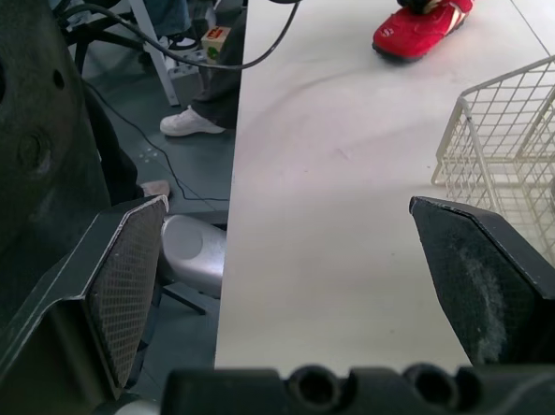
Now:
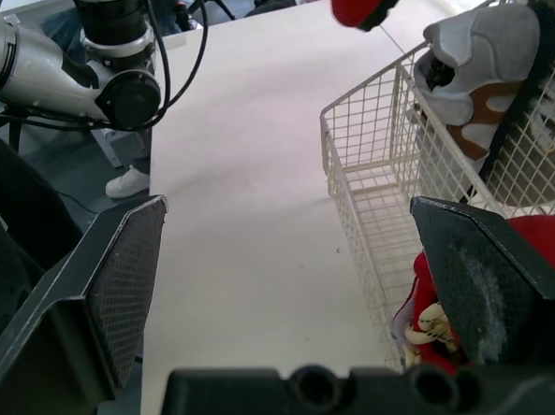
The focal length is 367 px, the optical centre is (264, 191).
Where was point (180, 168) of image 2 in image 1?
[270, 125]
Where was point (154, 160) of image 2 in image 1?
[243, 111]
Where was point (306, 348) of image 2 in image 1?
[397, 347]
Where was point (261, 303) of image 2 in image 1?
[351, 289]
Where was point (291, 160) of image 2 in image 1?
[394, 137]
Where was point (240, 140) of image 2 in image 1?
[339, 105]
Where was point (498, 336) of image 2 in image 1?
on the gripper
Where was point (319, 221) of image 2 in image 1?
hidden
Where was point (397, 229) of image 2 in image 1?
hidden
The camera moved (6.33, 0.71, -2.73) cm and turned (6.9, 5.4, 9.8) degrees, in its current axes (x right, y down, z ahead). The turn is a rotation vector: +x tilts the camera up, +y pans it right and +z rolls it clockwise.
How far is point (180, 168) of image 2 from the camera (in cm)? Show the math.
In image 1: (270, 125)
Lens distortion: small
Without the rotation = (270, 125) rotated by (-6.9, -5.4, -9.8) degrees = (228, 172)
Parallax in x = 228 − 180 = 48 px
Pixels from centre = 228 − 264 = -36 px
Depth = (focal length × move right − pixels from centre × move ahead) / parallax = (367 × 6.33 − (-36) × (-2.73)) / 48 = (2323.11 − 98.28) / 48 = 2224.83 / 48 = 46.4 cm
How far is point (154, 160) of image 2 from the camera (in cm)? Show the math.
In image 1: (243, 111)
Lens distortion: small
Without the rotation = (243, 111) rotated by (-6.9, -5.4, -9.8) degrees = (199, 163)
Parallax in x = 199 − 154 = 45 px
Pixels from centre = 199 − 264 = -65 px
Depth = (focal length × move right − pixels from centre × move ahead) / parallax = (367 × 6.33 − (-65) × (-2.73)) / 45 = (2323.11 − 177.45) / 45 = 2145.66 / 45 = 47.7 cm
